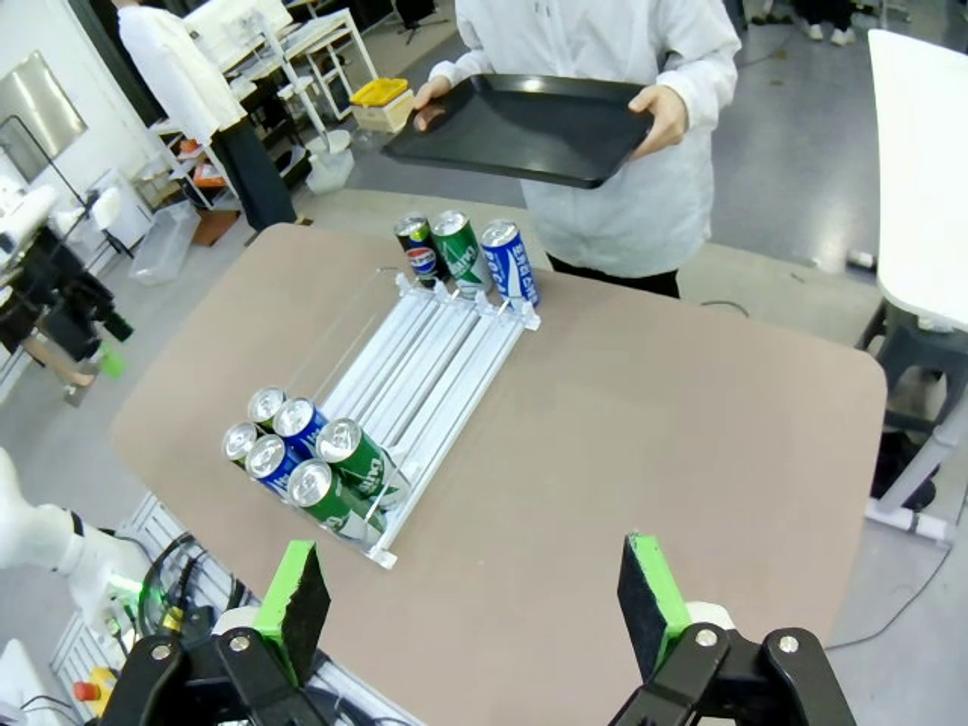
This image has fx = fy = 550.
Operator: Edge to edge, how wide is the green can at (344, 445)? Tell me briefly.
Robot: Probably around 51 mm.
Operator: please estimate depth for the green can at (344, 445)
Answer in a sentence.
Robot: The green can at (344, 445) sits about 537 mm away.
